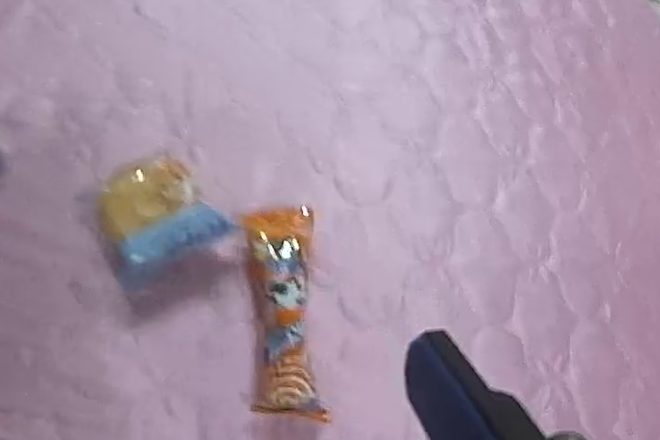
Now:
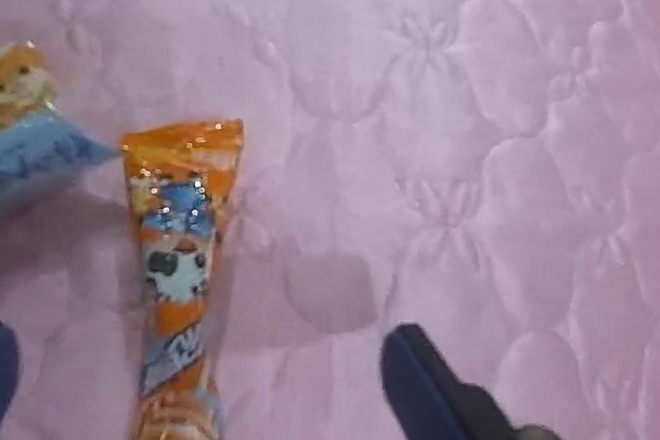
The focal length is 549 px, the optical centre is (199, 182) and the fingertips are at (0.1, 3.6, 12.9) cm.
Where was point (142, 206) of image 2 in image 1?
[262, 257]
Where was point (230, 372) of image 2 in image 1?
[312, 353]
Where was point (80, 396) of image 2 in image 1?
[223, 375]
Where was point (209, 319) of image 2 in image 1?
[298, 323]
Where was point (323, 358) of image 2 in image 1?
[365, 345]
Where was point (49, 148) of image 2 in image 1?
[204, 226]
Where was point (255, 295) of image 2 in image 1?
[322, 309]
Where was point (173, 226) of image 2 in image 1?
[282, 268]
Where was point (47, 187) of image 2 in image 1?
[198, 250]
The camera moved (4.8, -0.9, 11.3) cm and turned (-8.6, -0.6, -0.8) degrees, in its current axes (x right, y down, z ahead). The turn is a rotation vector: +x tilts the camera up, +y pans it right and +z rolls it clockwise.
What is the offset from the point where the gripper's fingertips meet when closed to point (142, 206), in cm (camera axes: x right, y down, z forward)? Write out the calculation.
In image 1: (262, 257)
Lens distortion: small
Corrected for the turn = (262, 257) rotated by (8.6, 0.6, 0.8) degrees = (267, 175)
Disparity in x = 267 - 142 = 125 px
Pixels from centre = 267 - 199 = 68 px
Depth = (focal length * move right - pixels from centre * move ahead) / disparity = (549 * 4.8 - 68 * 11.3) / 125 = (2635.2 - 768.4) / 125 = 1866.8 / 125 = 14.9 cm
Right of the camera = (x - centre x) * depth / focal length = (142 - 199) * 14.9 / 549 = -1.5 cm
Down from the camera = (y - centre y) * depth / focal length = (206 - 182) * 14.9 / 549 = 0.7 cm
From the fingertips = (right, down, depth) - fingertips = (-1.5, 0.7, 14.9) - (0.1, 3.6, 12.9) = (-1.6, -2.9, 2.0) cm
Would the fingertips close on that exact spot? no
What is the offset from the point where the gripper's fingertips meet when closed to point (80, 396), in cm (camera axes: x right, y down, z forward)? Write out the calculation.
In image 1: (223, 375)
Lens distortion: noticeable, but triangulation still works here
Corrected for the turn = (223, 375) rotated by (8.6, 0.6, 0.8) degrees = (226, 287)
Disparity in x = 226 - 80 = 146 px
Pixels from centre = 226 - 199 = 27 px
Depth = (focal length * move right - pixels from centre * move ahead) / disparity = (549 * 4.8 - 27 * 11.3) / 146 = (2635.2 - 305.1) / 146 = 2330.1 / 146 = 16.0 cm
Right of the camera ~ -3.7 cm
Down from the camera ~ 6.7 cm
From the fingertips = (right, down, depth) - fingertips = (-3.7, 6.7, 16.0) - (0.1, 3.6, 12.9) = (-3.8, 3.1, 3.1) cm
Would the fingertips close on that exact spot? no
